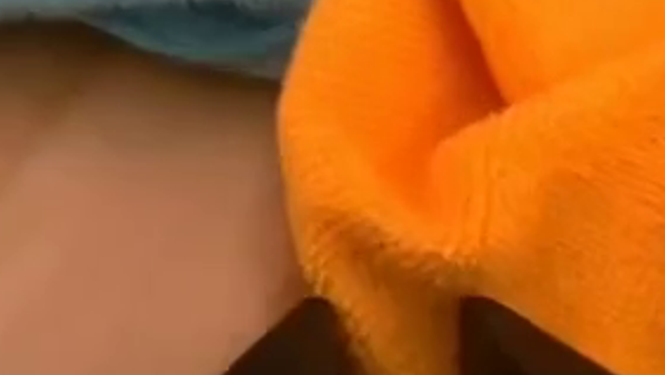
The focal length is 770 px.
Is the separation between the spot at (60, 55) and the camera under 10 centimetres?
Nope.
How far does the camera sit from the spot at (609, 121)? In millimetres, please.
Approximately 98 millimetres.
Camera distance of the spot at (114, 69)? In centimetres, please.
Approximately 13.6 centimetres.
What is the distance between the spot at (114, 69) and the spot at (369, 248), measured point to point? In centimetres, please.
Approximately 6.2 centimetres.
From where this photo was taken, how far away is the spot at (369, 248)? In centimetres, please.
Approximately 10.3 centimetres.
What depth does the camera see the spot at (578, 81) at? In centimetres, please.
Approximately 10.4 centimetres.
